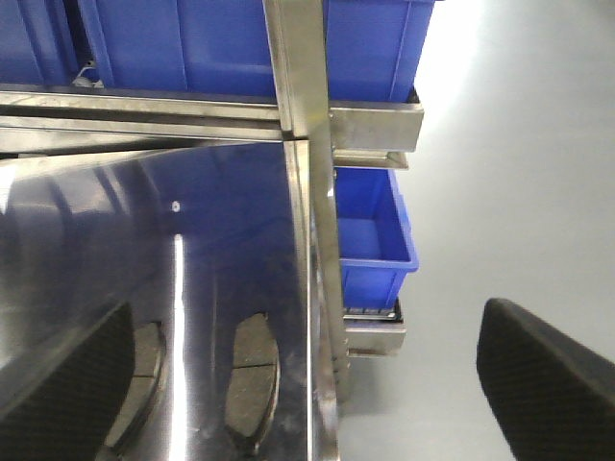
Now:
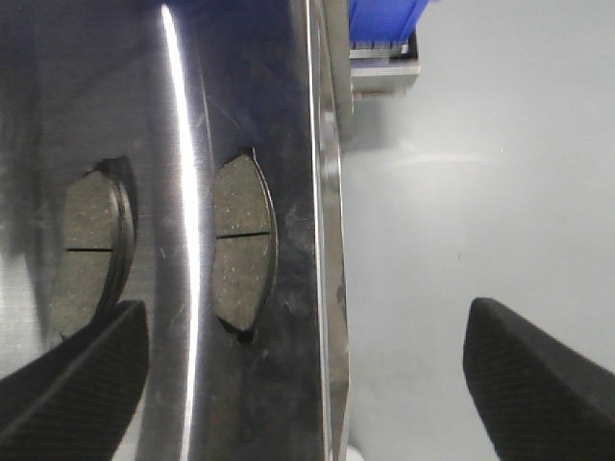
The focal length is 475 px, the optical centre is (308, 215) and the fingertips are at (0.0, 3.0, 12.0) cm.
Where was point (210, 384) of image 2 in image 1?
out of view
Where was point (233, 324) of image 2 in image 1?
[239, 430]
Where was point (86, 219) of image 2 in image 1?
[137, 354]
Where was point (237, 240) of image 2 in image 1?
[248, 370]
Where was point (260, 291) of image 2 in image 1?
[263, 407]
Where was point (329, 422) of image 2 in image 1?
out of view
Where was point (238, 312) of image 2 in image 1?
[245, 421]
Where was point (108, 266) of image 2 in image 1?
[147, 388]
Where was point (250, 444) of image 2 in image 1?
out of view
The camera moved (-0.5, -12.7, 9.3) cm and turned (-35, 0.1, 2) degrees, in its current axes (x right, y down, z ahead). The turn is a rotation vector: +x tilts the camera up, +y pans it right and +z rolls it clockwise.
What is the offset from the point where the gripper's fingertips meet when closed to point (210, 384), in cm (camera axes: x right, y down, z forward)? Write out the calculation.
Same point in image 1: out of view, so can't triangulate
Depth ≈ 27.0 cm
Right of the camera = (x - centre x) × depth / focal length = (210 - 308) × 27.0 / 475 = -5.6 cm
Down from the camera = (y - centre y) × depth / focal length = (384 - 215) × 27.0 / 475 = 9.6 cm
Offset = (right, down, depth) - fingertips = (-5.6, 9.6, 27.0) - (0.0, 3.0, 12.0) = (-5.6, 6.6, 15.0) cm
Between the fingers? no
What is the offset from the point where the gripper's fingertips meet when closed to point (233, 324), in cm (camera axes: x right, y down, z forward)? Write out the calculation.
Same point in image 1: (239, 430)
Lens distortion: small
With the camera's turn undone = (239, 430) rotated by (35, -0.1, -2) degrees = (245, 128)
Parallax in y = 128 - 324 = -196 px
Pixels from centre = 128 - 215 = -87 px
Depth = (focal length × move down - pixels from centre × move ahead) / parallax = (475 × (-12.7) - (-87) × 9.3) / (-196) = (-6032.5 - (-809.1)) / (-196) = -5223.4 / (-196) = 26.6 cm
Right of the camera = (x - centre x) × depth / focal length = (233 - 308) × 26.6 / 475 = -4.2 cm
Down from the camera = (y - centre y) × depth / focal length = (324 - 215) × 26.6 / 475 = 6.1 cm
Offset = (right, down, depth) - fingertips = (-4.2, 6.1, 26.6) - (0.0, 3.0, 12.0) = (-4.2, 3.1, 14.6) cm
Between the fingers? no
